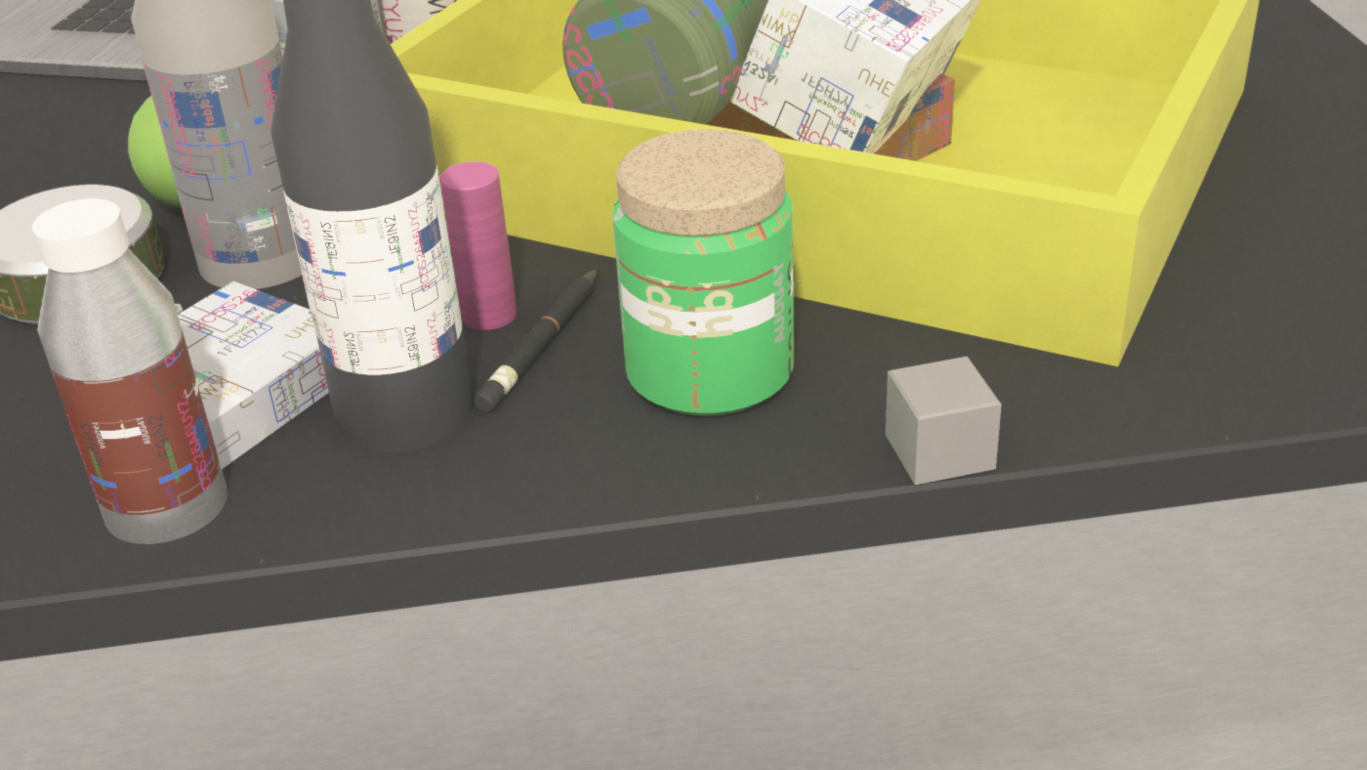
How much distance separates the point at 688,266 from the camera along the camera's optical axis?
608 millimetres

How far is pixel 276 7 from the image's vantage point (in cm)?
83.5

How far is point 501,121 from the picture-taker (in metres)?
0.754

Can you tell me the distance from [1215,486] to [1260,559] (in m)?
1.048

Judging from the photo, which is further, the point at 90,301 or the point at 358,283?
the point at 358,283

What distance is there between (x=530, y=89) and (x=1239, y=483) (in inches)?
19.08

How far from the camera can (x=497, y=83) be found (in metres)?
0.891

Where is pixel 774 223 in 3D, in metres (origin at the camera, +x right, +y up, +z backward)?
(0.037, 0.065, -0.617)

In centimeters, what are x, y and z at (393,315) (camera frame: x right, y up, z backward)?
(-11.5, 2.8, -61.0)

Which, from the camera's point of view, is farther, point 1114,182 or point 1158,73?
point 1158,73

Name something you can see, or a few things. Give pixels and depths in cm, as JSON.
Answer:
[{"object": "block", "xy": [942, 420], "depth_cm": 59.7}, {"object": "bottle", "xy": [125, 378], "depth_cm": 56.4}]

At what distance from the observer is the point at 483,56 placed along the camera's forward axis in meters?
0.872

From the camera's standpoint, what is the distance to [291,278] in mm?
767

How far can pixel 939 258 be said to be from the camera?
2.243 ft

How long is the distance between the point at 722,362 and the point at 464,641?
0.992m

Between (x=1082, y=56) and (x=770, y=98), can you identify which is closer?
(x=770, y=98)

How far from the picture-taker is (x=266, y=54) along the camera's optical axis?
0.710 metres

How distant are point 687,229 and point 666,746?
0.923 m
